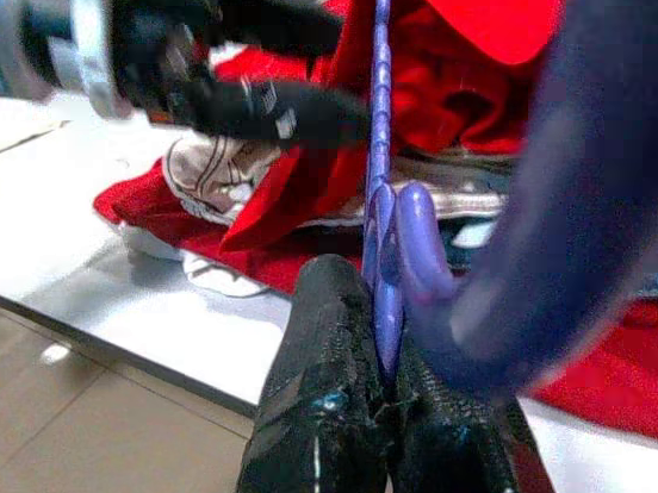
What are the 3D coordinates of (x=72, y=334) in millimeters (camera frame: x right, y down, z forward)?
(-165, 56, 307)

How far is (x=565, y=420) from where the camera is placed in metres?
0.199

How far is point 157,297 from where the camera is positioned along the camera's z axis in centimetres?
30.5

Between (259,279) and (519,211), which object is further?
(259,279)

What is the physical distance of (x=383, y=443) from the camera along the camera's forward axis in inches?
2.39

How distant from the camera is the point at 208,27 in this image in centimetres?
19.9

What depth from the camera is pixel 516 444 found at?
0.060m

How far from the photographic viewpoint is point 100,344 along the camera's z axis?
29.0cm

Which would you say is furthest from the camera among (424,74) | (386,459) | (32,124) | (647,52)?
(32,124)

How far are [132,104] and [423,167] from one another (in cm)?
14.8

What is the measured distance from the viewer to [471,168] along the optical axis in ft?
0.831

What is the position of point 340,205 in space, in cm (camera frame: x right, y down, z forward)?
(0.6, -2.1, 24.5)

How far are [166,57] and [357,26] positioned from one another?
0.078 meters

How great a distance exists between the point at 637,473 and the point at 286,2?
0.795 feet

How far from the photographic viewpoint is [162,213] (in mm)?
315

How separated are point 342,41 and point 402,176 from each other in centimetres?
8.7

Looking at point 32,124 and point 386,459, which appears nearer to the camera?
point 386,459

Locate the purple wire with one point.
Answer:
[378, 145]
